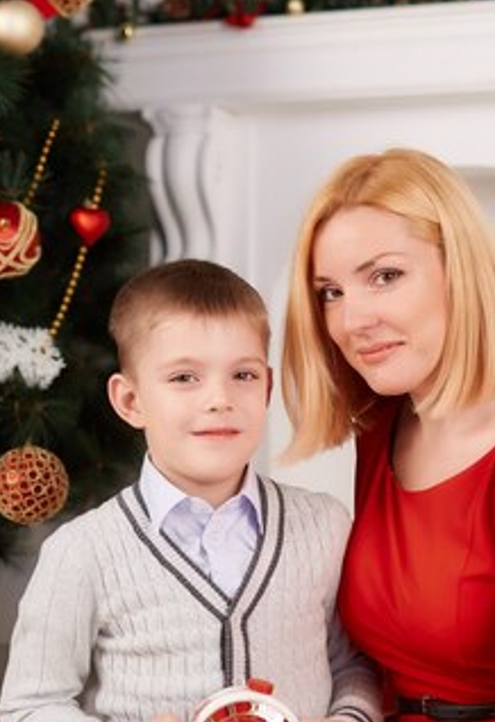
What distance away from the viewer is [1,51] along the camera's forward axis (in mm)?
2533

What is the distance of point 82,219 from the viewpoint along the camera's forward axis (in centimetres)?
266

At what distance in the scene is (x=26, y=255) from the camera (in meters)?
2.51

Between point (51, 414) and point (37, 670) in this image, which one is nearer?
point (37, 670)

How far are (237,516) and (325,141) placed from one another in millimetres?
1645

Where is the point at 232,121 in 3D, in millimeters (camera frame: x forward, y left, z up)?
(3181, 30, 487)

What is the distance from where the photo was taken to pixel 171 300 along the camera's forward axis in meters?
1.60

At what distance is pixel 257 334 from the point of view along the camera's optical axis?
5.32ft

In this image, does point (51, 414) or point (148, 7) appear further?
point (148, 7)

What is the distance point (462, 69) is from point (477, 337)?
56.3 inches

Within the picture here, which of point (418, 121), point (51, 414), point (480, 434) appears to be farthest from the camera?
point (418, 121)

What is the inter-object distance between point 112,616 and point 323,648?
23 cm

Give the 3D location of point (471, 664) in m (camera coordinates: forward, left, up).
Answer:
(1.52, -0.22, -0.30)

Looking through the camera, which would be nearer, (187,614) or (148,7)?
(187,614)

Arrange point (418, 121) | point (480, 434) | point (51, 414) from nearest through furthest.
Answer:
1. point (480, 434)
2. point (51, 414)
3. point (418, 121)

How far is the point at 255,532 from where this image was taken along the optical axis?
1.63 m

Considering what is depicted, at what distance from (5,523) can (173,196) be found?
2.62 ft

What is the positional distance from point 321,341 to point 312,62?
4.69 feet

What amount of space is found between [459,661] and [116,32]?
75.5 inches

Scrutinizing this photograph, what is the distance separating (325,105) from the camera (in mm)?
3082

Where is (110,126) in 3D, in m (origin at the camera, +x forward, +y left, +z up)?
(2.83, 0.25, 0.42)

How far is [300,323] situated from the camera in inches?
65.4

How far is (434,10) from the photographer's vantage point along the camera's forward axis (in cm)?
285
